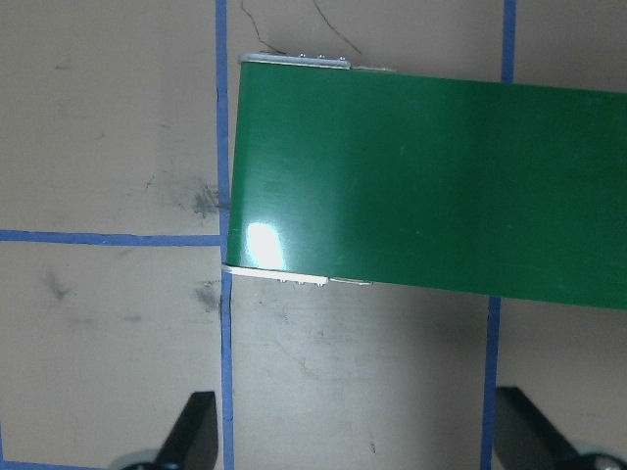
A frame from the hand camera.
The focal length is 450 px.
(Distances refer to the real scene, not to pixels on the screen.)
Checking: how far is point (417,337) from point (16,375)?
395 millimetres

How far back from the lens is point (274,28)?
392 millimetres

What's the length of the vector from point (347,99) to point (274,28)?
120 millimetres

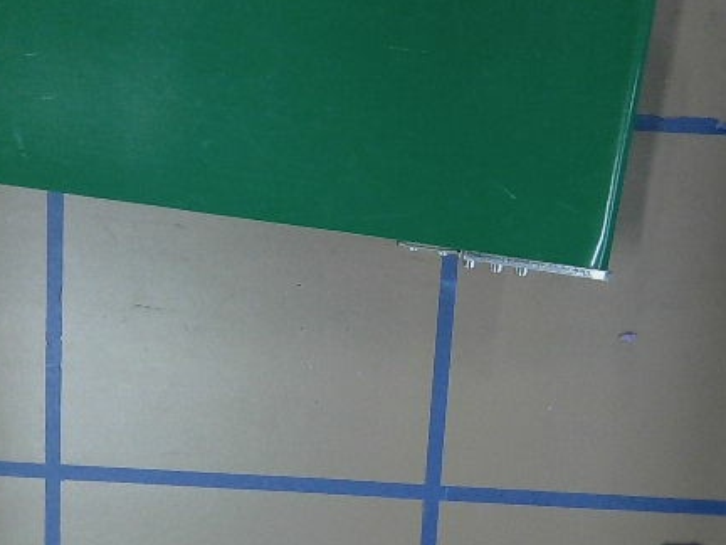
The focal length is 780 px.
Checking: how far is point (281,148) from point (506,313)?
180 millimetres

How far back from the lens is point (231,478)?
503 millimetres

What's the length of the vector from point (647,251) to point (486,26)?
182 millimetres

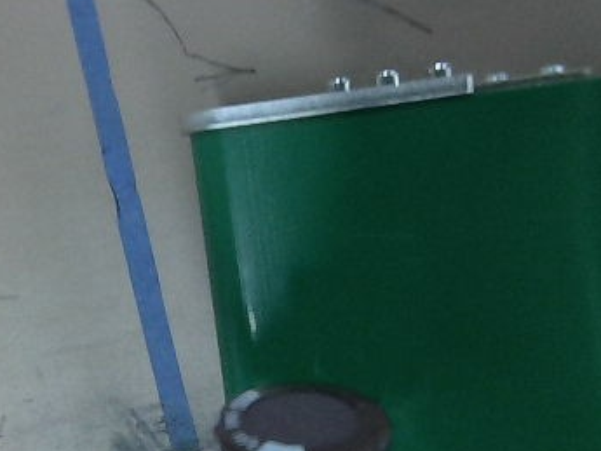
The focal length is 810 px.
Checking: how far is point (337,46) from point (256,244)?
103 millimetres

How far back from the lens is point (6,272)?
300 millimetres

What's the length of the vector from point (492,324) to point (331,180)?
62 millimetres

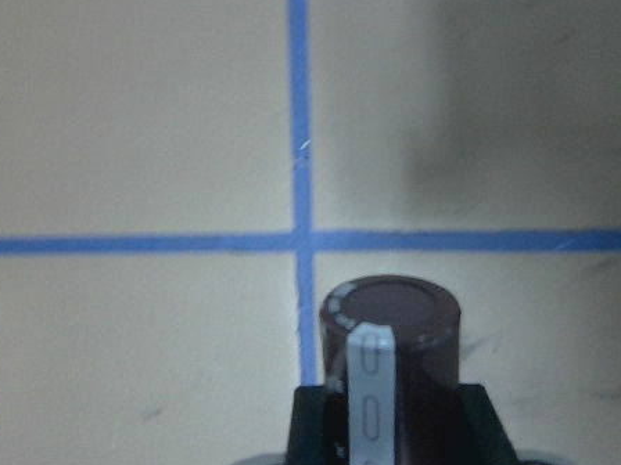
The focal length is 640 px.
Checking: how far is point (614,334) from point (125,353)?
244 millimetres

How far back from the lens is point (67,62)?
323 millimetres

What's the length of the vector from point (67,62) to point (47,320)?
135 millimetres

